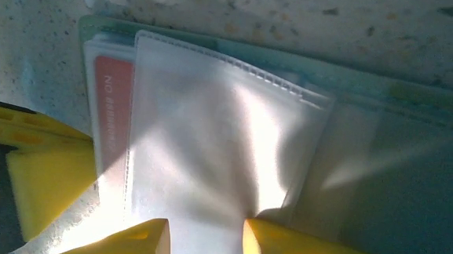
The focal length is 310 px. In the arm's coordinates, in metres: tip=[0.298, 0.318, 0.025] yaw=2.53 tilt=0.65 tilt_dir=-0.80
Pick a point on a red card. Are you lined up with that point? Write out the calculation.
Red card: at (111, 105)
Going straight down, the gripper lands at: (219, 222)
Error right in the picture ≈ -0.045 m
Error up in the picture ≈ 0.032 m
Picture right, in the arm's axes = (cos(yaw), sin(yaw)) = (cos(2.53), sin(2.53)) = (-0.819, 0.574)
Picture up, in the arm's axes = (-sin(yaw), cos(yaw)) = (-0.574, -0.819)
Move = error right × picture right + error up × picture up = -0.045 × (-0.819, 0.574) + 0.032 × (-0.574, -0.819) = (0.018, -0.052) m
Goal = tip + move = (0.298, 0.318) + (0.018, -0.052) = (0.316, 0.266) m
Distance to move = √(0.018² + (-0.052)²) = 0.055 m
Lined up (within 0.02 m)? 0.055 ≥ 0.02, so no
